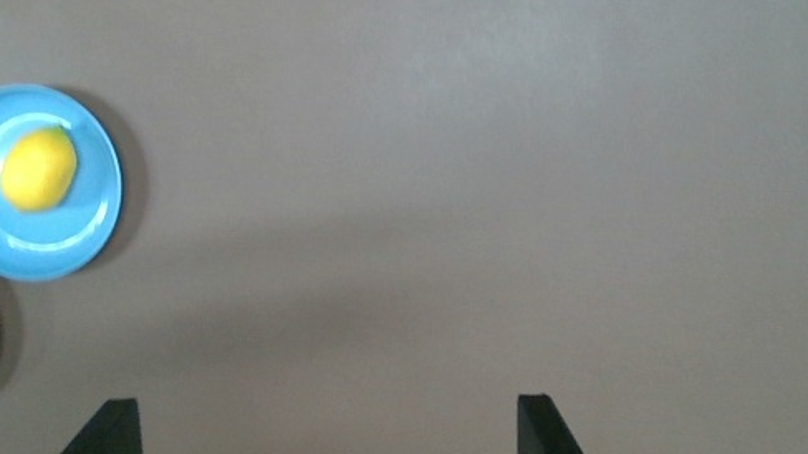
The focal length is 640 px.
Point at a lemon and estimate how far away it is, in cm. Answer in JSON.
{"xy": [40, 168], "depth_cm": 60.5}
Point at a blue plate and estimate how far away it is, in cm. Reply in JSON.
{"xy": [47, 244], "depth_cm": 66.3}
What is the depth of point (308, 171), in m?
0.648
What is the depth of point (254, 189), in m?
0.654
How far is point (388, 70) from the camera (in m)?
0.634
